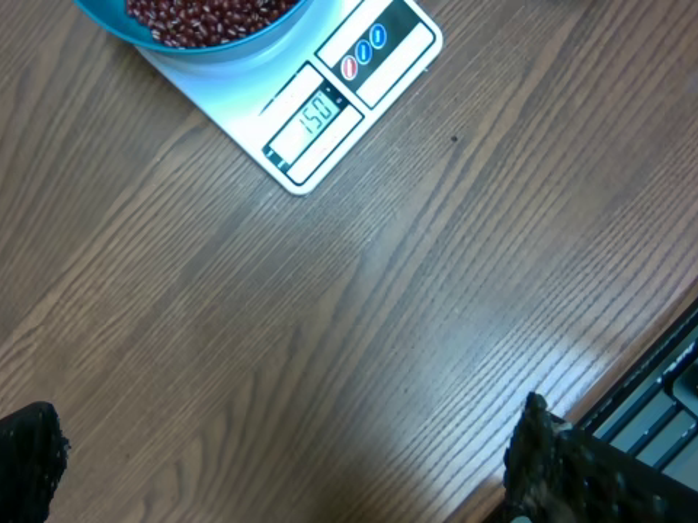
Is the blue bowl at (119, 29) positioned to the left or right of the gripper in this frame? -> Left
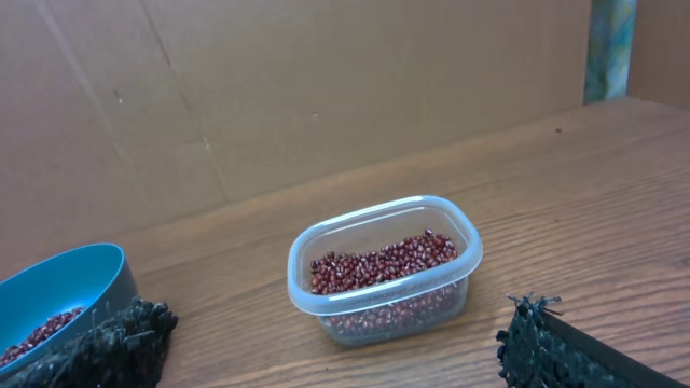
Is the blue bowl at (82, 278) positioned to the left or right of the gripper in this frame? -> Left
